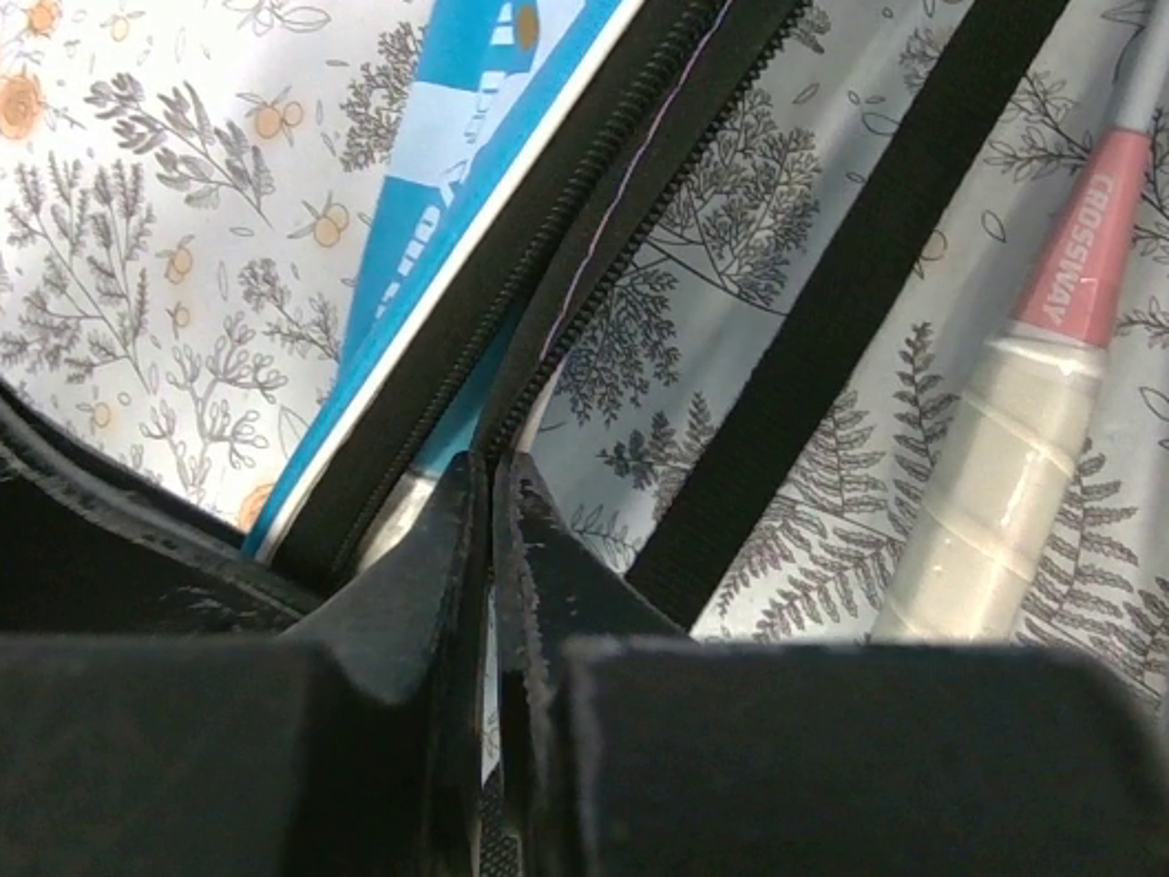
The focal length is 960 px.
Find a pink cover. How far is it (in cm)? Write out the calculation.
Location: (1070, 303)
Edge pixels: (1061, 333), (1129, 130)
Span in pixels = sqrt((1129 - 1061)**2 + (333 - 130)**2) = 214 px
True span ~ 4.4 cm
Distance = focal length * true span / span in pixels = 960 * 4.4 / 214 = 19.7 cm
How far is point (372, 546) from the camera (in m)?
0.152
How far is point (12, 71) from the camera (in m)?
0.397
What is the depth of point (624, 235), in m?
0.133
